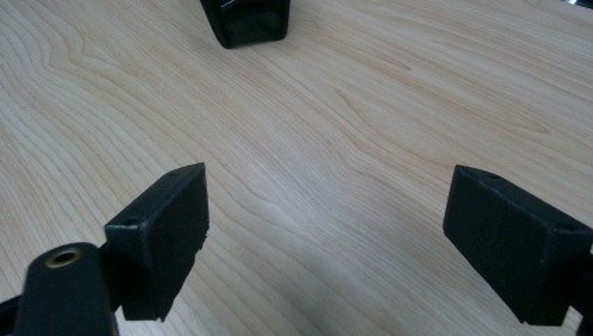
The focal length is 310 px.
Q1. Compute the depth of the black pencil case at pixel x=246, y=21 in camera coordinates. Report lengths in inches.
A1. 9.3

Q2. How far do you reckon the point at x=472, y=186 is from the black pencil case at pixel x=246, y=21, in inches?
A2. 8.3

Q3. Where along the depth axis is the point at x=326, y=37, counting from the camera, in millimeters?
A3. 261

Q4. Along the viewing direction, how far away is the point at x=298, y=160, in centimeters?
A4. 18.2

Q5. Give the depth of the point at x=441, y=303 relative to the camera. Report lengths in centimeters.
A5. 13.3

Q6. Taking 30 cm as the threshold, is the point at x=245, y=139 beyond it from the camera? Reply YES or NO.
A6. NO

